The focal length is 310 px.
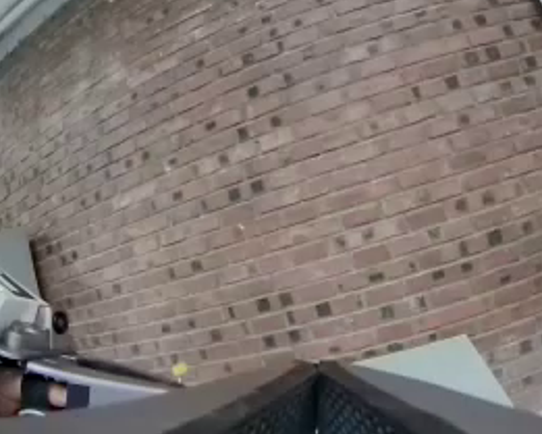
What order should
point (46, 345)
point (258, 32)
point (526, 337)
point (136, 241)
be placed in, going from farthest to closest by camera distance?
1. point (136, 241)
2. point (258, 32)
3. point (526, 337)
4. point (46, 345)

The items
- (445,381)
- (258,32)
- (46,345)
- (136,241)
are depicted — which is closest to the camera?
(46,345)

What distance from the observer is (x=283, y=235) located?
93.8 cm

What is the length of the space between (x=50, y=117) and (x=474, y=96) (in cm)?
168.7

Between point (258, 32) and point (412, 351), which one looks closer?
point (412, 351)

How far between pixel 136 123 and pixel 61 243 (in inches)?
24.65

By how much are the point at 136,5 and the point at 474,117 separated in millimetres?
1354

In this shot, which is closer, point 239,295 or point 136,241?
point 239,295

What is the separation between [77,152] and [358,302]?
1.225 metres

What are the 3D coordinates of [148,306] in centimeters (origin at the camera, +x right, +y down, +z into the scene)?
(-44.8, 32.0, 111.3)

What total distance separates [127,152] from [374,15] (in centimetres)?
97.3

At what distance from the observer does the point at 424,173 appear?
80.2 cm

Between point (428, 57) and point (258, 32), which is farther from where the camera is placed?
point (258, 32)

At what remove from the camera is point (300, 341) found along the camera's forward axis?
0.924m

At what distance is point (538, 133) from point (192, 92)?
3.650 ft

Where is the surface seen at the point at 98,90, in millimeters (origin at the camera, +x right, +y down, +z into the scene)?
(-717, -507, 1193)

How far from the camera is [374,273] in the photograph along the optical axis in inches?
33.45

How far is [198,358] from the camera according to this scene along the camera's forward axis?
41.26 inches

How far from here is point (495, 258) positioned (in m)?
0.738

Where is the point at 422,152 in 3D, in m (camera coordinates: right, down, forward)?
(0.421, -0.183, 0.803)

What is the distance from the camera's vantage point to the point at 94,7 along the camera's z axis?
1231 mm

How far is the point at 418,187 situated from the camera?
0.808m

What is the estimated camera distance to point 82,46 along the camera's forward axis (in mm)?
1242
